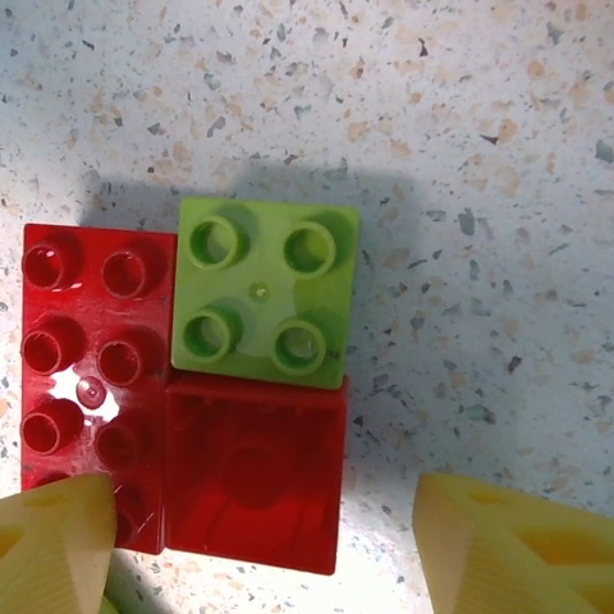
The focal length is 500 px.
**Question:** Right or left: which way to slide the gripper toward the long red brick at 95,384? Answer in a sentence.
**Answer:** I'd say left.

**Question:** is it lined up with the lime green brick at 267,288 within 1 inch or not
**Answer:** no

**Question:** Tell me how much farther the gripper must advance to line up with the long red brick at 95,384. Tell me briefly.
**Answer:** Roughly 0.5 inches.

**Question:** vertical offset of the smooth-faced red block from the tool axis in the gripper's own frame? Answer in a sentence.
**Answer:** Nudge it 0.3 inches up.

**Question:** Quick one: depth of the lime green brick at 267,288? Tell me briefly.
**Answer:** About 3.4 inches.

**Question:** Which way, up or down in its own camera frame, should the end effector shift to point directly at the long red brick at 95,384? Tell me briefly.
**Answer:** Up, in its own frame.

